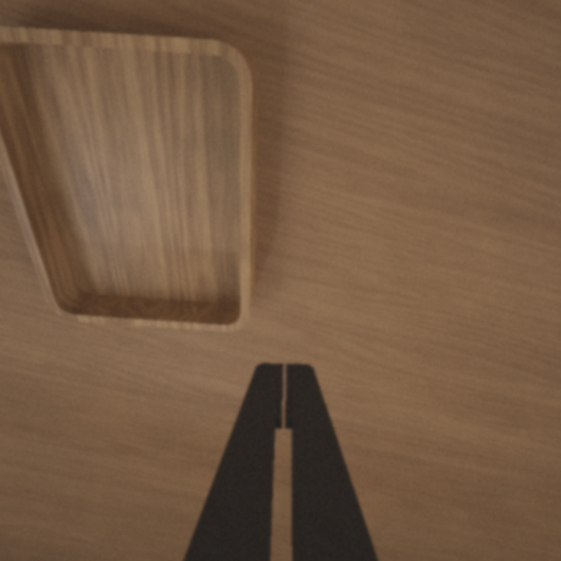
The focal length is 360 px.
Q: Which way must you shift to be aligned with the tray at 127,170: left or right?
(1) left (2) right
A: 1
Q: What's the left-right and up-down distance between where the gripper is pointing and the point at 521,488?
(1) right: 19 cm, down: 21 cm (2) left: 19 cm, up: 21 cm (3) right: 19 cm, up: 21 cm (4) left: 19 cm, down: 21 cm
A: 1
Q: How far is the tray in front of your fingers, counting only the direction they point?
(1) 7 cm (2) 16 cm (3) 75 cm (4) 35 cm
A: 1
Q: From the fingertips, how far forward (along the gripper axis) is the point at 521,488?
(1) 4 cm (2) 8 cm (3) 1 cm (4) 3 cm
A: 2
